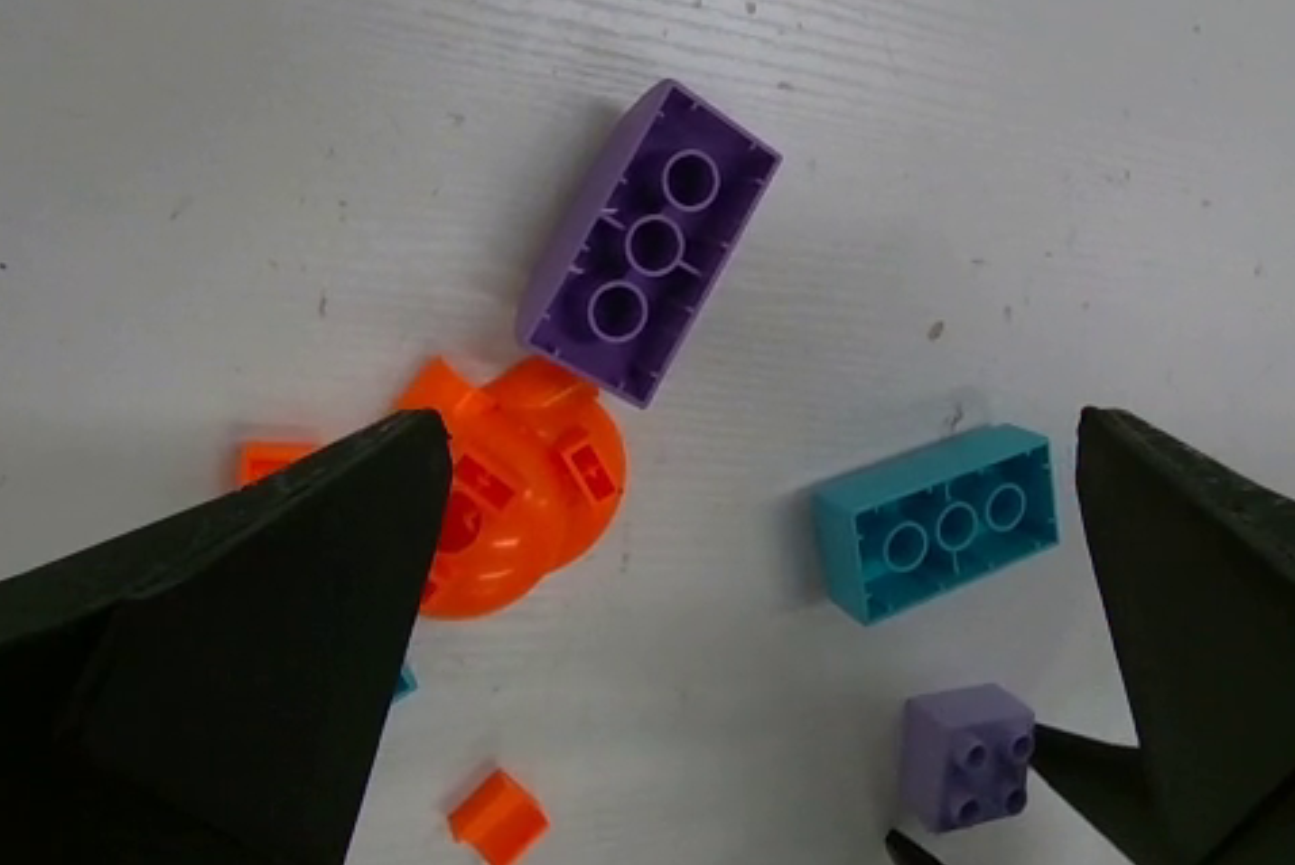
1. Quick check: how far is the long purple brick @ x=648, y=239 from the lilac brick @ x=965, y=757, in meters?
0.165 meters
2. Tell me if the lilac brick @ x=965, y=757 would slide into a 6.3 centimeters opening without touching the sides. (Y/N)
Y
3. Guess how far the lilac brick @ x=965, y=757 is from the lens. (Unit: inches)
11.2 inches
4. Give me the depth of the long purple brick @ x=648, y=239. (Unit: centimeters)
23.2 centimeters
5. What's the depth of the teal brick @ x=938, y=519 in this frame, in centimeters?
27.2 centimeters
